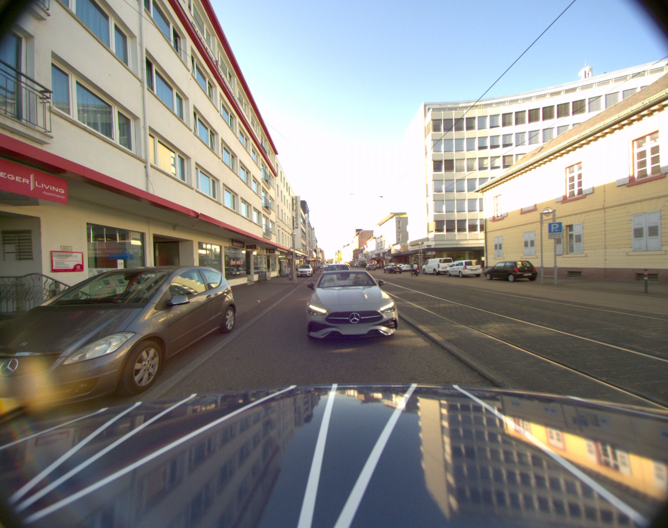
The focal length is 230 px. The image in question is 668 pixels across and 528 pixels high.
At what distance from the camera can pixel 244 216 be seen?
19.3 m

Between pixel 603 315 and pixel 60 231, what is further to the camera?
pixel 603 315

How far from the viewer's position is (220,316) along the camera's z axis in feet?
16.6

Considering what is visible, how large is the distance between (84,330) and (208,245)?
10.9m

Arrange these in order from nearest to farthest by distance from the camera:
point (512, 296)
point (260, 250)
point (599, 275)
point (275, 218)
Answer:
point (512, 296), point (599, 275), point (260, 250), point (275, 218)

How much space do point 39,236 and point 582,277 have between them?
82.3ft

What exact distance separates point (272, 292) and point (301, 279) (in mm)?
11179

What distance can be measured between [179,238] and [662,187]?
2317 cm

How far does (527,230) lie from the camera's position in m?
19.5

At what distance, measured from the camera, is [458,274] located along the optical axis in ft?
74.6

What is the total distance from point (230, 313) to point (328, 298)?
2555 mm

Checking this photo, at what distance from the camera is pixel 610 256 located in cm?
1384

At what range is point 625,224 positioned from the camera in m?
13.1

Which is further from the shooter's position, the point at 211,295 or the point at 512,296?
the point at 512,296

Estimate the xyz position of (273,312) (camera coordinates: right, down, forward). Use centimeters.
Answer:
(-229, 168, 868)

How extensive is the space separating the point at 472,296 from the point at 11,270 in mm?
14095

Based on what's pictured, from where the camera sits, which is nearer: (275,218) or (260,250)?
(260,250)

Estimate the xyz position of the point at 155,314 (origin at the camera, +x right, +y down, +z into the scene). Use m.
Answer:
(-2.54, 0.67, 3.30)

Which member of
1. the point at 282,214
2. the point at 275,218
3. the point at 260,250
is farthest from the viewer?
the point at 282,214

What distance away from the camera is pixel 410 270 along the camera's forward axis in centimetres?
4126

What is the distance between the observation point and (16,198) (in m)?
3.86

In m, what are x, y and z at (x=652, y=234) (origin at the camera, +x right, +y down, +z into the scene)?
(16.24, -1.62, 11.99)

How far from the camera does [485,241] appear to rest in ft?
81.2
